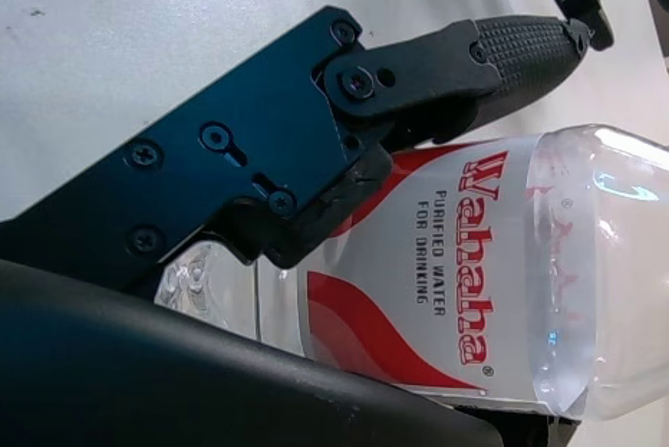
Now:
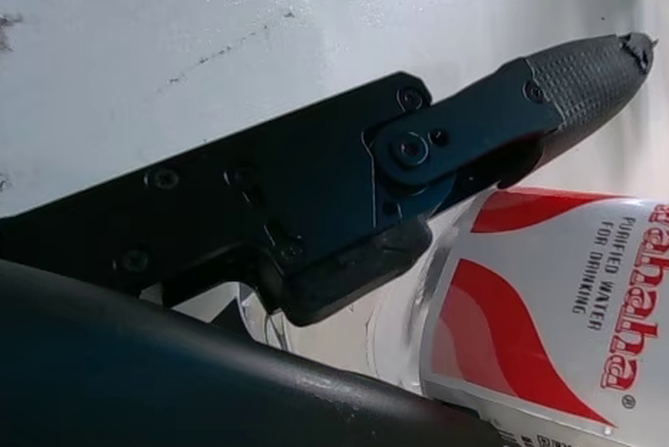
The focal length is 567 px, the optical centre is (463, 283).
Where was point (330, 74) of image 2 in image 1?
[108, 76]
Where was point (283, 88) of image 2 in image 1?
[50, 96]
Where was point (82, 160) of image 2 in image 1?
out of view
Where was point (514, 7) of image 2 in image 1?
out of view
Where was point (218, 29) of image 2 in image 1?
out of view
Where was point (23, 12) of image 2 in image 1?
out of view
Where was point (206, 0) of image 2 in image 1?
out of view
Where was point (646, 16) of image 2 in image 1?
out of view
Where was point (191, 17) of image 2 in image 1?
out of view
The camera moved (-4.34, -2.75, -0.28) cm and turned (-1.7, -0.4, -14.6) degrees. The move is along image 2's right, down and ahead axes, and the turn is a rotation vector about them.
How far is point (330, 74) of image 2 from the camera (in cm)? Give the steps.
In image 1: (108, 76)
Lens distortion: small
Corrected for the turn = (108, 76) rotated by (1.7, 0.4, 14.6) degrees = (175, -26)
Disparity in x = 175 - 330 = -155 px
Pixels from centre = 175 - 463 = -288 px
Depth = (focal length * move right - pixels from centre * move ahead) / disparity = (567 * (-4.34) - (-288) * (-0.28)) / (-155) = (-2460.78 - 80.64) / (-155) = -2541.42 / (-155) = 16.4 cm
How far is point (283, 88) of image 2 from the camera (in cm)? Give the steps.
In image 1: (50, 96)
Lens distortion: small
Corrected for the turn = (50, 96) rotated by (1.7, 0.4, 14.6) degrees = (114, -21)
Disparity in x = 114 - 283 = -169 px
Pixels from centre = 114 - 463 = -349 px
Depth = (focal length * move right - pixels from centre * move ahead) / disparity = (567 * (-4.34) - (-349) * (-0.28)) / (-169) = (-2460.78 - 97.72) / (-169) = -2558.5 / (-169) = 15.1 cm
